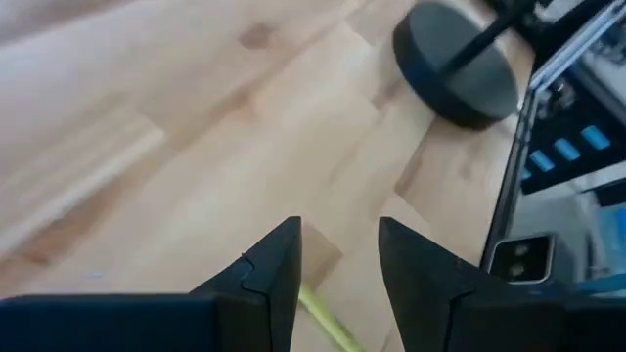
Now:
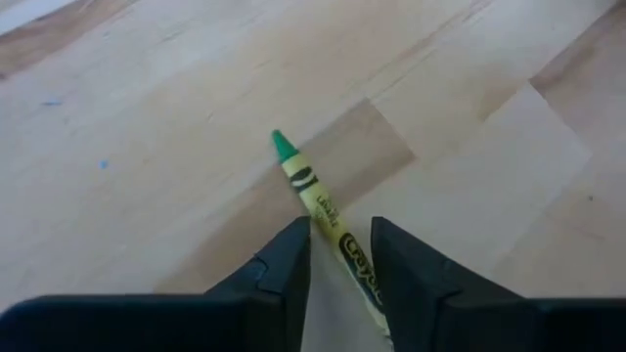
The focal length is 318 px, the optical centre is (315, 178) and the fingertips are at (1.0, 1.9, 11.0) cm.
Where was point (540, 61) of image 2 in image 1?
[398, 171]
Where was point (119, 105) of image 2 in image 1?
[147, 262]
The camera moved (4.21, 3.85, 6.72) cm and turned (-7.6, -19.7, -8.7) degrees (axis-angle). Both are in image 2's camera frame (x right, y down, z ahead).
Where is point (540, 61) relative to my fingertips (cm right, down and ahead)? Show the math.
Match in image 1: (398, 171)
Lens distortion: small
Without the rotation = (398, 171) rotated by (7.6, 19.7, 8.7) degrees = (537, 148)
Shift in y = 148 - 61 = 87 px
Pixels from centre = 148 - 178 = -30 px
Depth = (focal length × move down - pixels from centre × move ahead) / shift = (318 × 3.85 - (-30) × 6.72) / 87 = (1224.3 - (-201.6)) / 87 = 1425.9 / 87 = 16.4 cm
Right of the camera ≈ 11.8 cm
Down from the camera ≈ -6.1 cm
From the fingertips = (right, down, depth) - fingertips = (11.8, -6.1, 16.4) - (1.0, 1.9, 11.0) = (10.8, -8.0, 5.4) cm
Is that point where the fingertips would close? no
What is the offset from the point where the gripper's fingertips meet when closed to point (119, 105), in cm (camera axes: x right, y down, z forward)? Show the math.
Match in image 1: (147, 262)
Lens distortion: small
Without the rotation = (147, 262) rotated by (7.6, 19.7, 8.7) degrees = (265, 196)
Shift in x = 265 - 119 = 146 px
Pixels from centre = 265 - 315 = -50 px
Depth = (focal length × move right - pixels from centre × move ahead) / shift = (318 × 4.21 - (-50) × 6.72) / 146 = (1338.78 - (-336)) / 146 = 1674.78 / 146 = 11.5 cm
Right of the camera = (x - centre x) × depth / focal length = (119 - 315) × 11.5 / 318 = -7.1 cm
Down from the camera = (y - centre y) × depth / focal length = (105 - 178) × 11.5 / 318 = -2.6 cm
From the fingertips = (right, down, depth) - fingertips = (-7.1, -2.6, 11.5) - (1.0, 1.9, 11.0) = (-8.1, -4.5, 0.5) cm
Is that point where the fingertips would close? no
